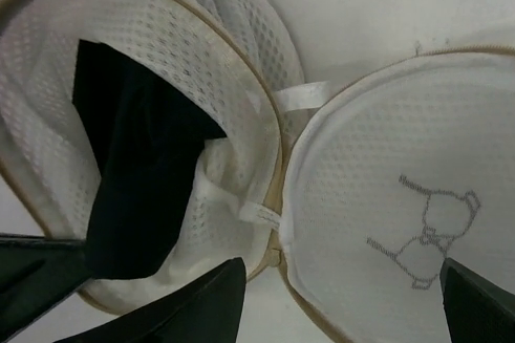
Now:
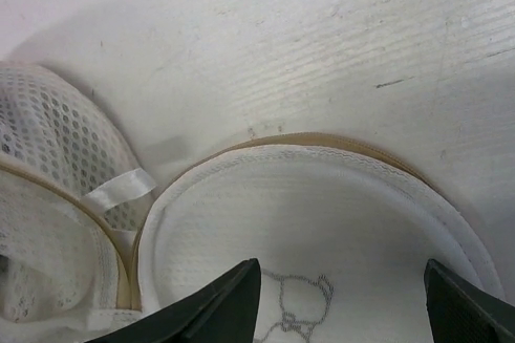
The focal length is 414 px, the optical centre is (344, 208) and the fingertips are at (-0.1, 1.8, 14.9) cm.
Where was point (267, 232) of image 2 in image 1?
[422, 146]
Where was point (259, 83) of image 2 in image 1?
out of view
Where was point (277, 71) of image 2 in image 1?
out of view
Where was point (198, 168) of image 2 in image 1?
[364, 80]
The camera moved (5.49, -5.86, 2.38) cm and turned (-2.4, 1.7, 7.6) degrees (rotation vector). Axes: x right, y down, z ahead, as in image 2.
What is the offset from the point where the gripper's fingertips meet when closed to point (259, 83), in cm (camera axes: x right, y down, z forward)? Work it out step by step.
Match in image 1: out of view, so can't triangulate
Depth by eye ≈ 15.9 cm
Right of the camera = (x - centre x) * depth / focal length = (259 - 344) * 15.9 / 414 = -3.3 cm
Down from the camera = (y - centre y) * depth / focal length = (83 - 208) * 15.9 / 414 = -4.8 cm
Offset = (right, down, depth) - fingertips = (-3.3, -4.8, 15.9) - (-0.1, 1.8, 14.9) = (-3.2, -6.6, 1.0) cm
Between the fingers? no
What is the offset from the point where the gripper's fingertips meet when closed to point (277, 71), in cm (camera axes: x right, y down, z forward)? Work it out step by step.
Match in image 1: out of view, so can't triangulate
Depth by eye ≈ 15.4 cm
Right of the camera = (x - centre x) * depth / focal length = (277 - 344) * 15.4 / 414 = -2.5 cm
Down from the camera = (y - centre y) * depth / focal length = (71 - 208) * 15.4 / 414 = -5.1 cm
Offset = (right, down, depth) - fingertips = (-2.5, -5.1, 15.4) - (-0.1, 1.8, 14.9) = (-2.4, -6.9, 0.5) cm
Between the fingers? no
